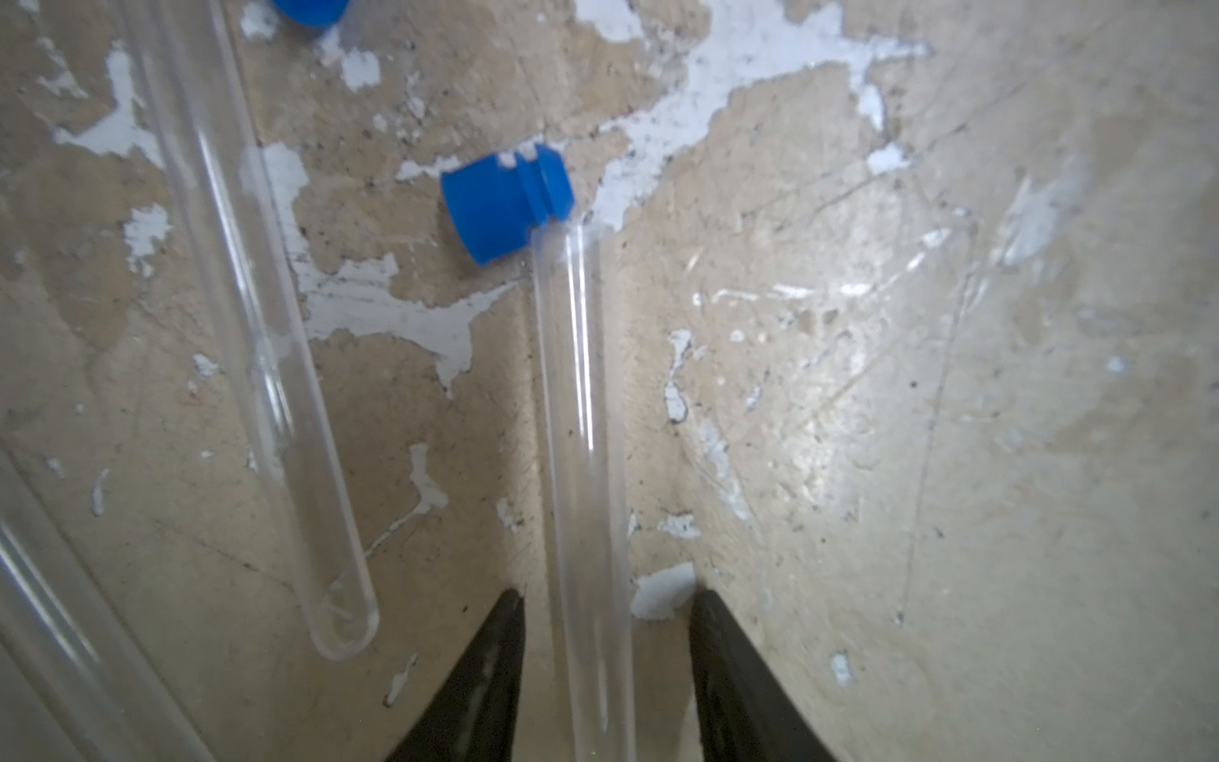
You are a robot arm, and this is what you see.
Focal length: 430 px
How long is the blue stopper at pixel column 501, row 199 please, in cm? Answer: 2.3 centimetres
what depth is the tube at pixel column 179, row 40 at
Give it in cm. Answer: 8.6 centimetres
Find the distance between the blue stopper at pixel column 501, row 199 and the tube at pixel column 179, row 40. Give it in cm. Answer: 7.5 centimetres
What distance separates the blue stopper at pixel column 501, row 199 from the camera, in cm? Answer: 7.8 centimetres
